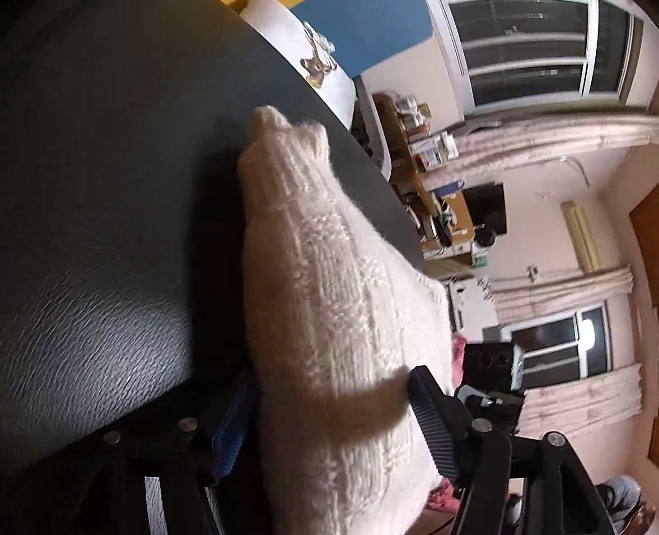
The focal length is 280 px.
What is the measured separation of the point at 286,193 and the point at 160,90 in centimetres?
11.1

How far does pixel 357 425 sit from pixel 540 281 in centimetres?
328.6

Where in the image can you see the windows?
(534, 46)

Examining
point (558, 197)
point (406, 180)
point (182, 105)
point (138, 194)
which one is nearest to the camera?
point (138, 194)

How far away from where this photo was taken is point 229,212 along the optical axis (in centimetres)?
15.4

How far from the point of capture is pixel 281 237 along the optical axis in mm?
114

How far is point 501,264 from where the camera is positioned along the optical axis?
268.3 centimetres

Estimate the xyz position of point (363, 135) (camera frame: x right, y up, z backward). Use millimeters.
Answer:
(111, 439, -840)

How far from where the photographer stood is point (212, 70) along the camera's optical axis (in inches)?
6.51

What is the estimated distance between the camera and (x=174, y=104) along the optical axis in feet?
0.421

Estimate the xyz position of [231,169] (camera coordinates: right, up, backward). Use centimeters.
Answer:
(-6.3, 6.5, -16.5)

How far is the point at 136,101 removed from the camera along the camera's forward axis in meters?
0.104

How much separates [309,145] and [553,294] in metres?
3.277

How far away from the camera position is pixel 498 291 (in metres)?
2.672

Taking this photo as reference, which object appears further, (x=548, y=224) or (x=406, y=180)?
(x=548, y=224)

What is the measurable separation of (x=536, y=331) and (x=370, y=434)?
130.59 inches

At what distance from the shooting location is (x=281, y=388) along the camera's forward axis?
0.323 feet

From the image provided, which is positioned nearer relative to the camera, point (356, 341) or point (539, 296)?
point (356, 341)
